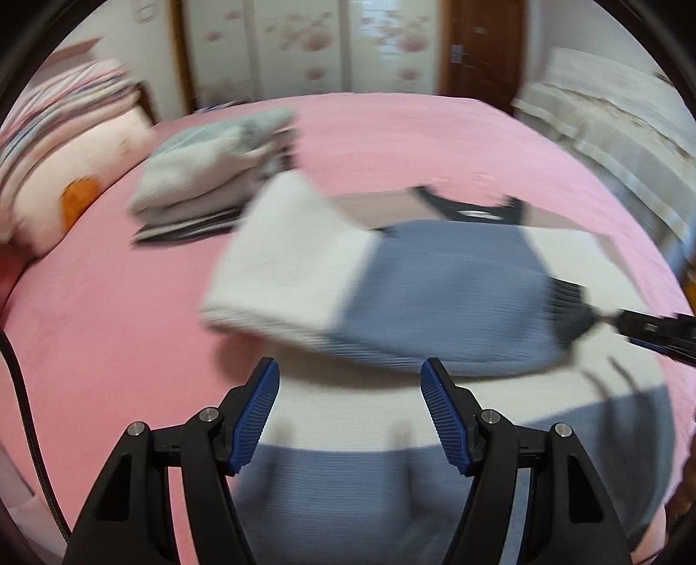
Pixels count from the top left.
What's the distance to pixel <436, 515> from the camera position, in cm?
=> Pixel <436, 515> sits about 10.7 cm away.
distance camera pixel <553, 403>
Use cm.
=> The camera is 13.6 cm from pixel <553, 403>.
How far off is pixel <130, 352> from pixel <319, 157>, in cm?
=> approx 42.6 cm
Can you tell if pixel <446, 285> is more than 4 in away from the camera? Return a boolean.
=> true
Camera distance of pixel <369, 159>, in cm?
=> It's about 41.7 cm away.
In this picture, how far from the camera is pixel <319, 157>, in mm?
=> I'd say 442 mm.
